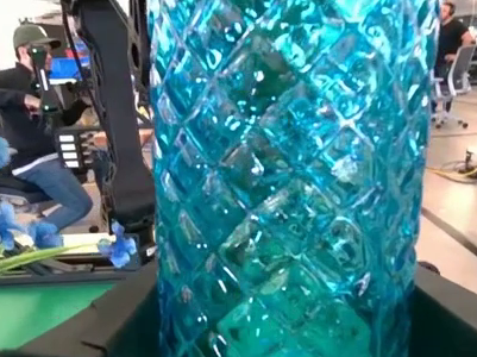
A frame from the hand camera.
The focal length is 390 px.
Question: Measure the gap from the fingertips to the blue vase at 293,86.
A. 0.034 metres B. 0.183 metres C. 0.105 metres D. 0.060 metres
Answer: D

